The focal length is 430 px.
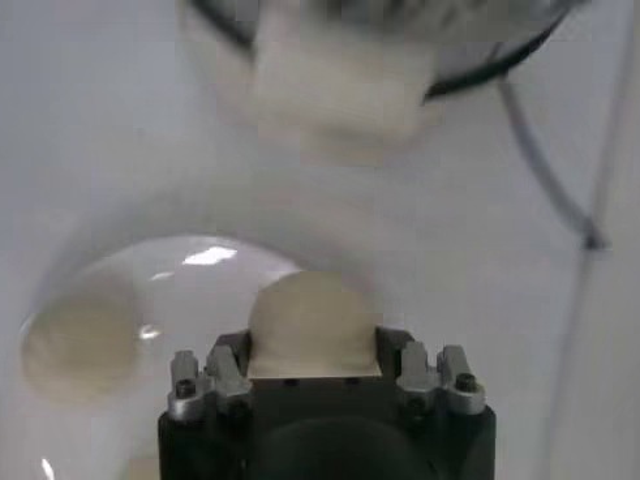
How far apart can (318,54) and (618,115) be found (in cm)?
39.5

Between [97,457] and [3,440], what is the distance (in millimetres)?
70

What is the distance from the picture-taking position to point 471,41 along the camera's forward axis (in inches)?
7.52

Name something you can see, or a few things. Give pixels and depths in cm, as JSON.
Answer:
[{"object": "held bun", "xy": [313, 324], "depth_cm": 22.8}]

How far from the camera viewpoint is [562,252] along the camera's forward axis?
420 millimetres

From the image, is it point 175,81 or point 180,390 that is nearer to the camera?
point 180,390

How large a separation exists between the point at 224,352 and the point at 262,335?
46 millimetres

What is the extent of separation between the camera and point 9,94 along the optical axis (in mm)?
351

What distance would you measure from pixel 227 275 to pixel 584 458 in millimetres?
371

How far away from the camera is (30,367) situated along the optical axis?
292 millimetres

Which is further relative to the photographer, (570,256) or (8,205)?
(570,256)

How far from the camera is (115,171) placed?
36.0cm

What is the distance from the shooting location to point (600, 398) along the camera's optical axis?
0.412m

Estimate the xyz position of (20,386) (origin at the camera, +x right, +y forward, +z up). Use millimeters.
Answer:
(-231, 317, -113)

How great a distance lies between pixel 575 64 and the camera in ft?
1.445

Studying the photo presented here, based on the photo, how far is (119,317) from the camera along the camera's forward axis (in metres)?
0.330

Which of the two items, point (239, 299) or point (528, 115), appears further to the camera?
point (528, 115)

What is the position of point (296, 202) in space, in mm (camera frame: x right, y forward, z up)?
(-21, 383, 33)
